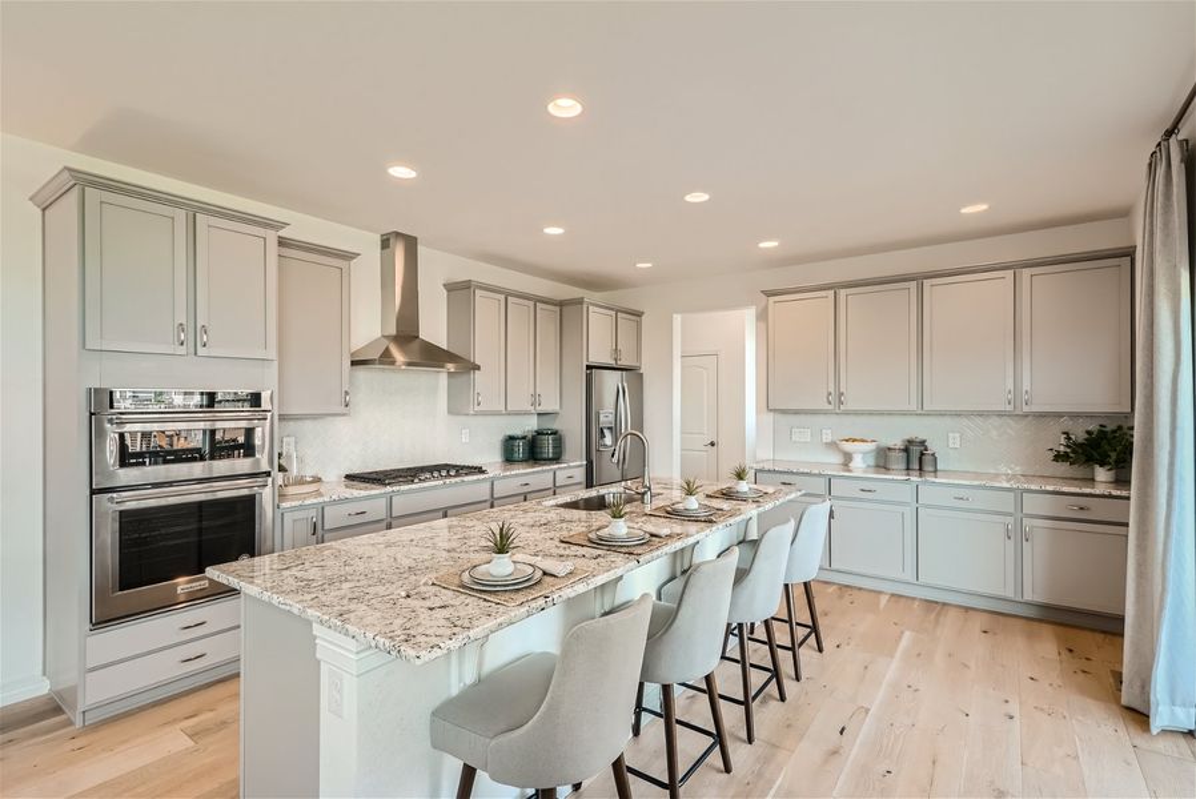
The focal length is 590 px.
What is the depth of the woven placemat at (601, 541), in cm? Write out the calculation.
Edge pixels: (560, 538), (666, 541)
Physical size ≈ 38.2 cm
Size in the image = √((666 − 560)² + (541 − 538)²) = 106 px
Distance from the camera = focal length × physical size ÷ size in the image = 590 × 38.2 ÷ 106 = 212.6 cm
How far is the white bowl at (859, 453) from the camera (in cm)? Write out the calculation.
Edge pixels: (835, 444), (878, 444)
Physical size ≈ 34.7 cm
Size in the image = 878 − 835 = 43 px
Distance from the camera = focal length × physical size ÷ size in the image = 590 × 34.7 ÷ 43 = 476.1 cm
